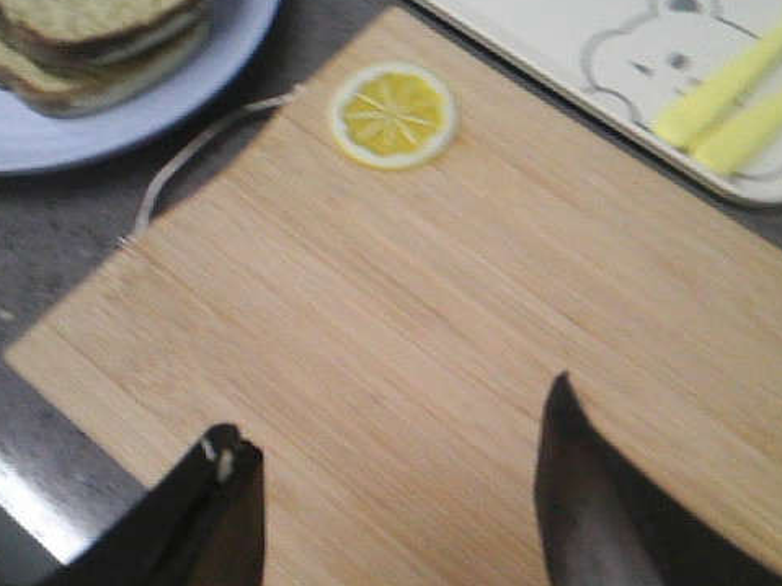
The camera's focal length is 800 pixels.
[INFO] the light wooden cutting board at (381, 324) ahead of fingertips along the gripper's pointing direction (meters): 0.20
